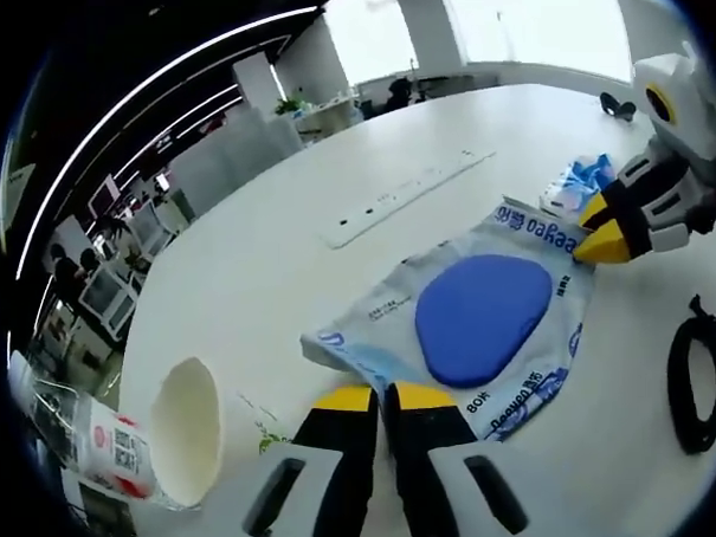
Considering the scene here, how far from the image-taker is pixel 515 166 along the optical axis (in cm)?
27.6

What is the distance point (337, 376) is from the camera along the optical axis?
6.24 inches

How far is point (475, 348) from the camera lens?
0.409ft

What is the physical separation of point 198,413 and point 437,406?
0.115 m

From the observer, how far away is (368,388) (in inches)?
3.91

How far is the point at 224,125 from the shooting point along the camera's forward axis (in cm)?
80.7

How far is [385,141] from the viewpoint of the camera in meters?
0.513

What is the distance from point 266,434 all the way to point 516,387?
0.427 ft

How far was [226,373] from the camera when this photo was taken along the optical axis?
7.60 inches

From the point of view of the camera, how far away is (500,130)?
39.4 centimetres

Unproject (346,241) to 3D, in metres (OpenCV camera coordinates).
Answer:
(-0.013, -0.028, 0.268)

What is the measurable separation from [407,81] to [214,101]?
441.3cm

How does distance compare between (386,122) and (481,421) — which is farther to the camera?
(386,122)

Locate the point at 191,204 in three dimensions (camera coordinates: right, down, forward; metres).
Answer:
(-0.659, -0.257, 0.804)

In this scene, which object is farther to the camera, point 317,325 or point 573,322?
point 317,325

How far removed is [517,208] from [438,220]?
3.24 inches

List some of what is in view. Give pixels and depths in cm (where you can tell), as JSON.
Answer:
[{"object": "paper cup", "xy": [186, 432], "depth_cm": 8.7}, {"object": "labelled bottle", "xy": [107, 444]}, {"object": "white table", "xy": [257, 260], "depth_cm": 31.1}, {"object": "white power strip", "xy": [406, 199], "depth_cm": 29.1}, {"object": "clear plastic bag", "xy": [381, 327]}]

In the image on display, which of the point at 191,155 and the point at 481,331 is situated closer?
the point at 481,331
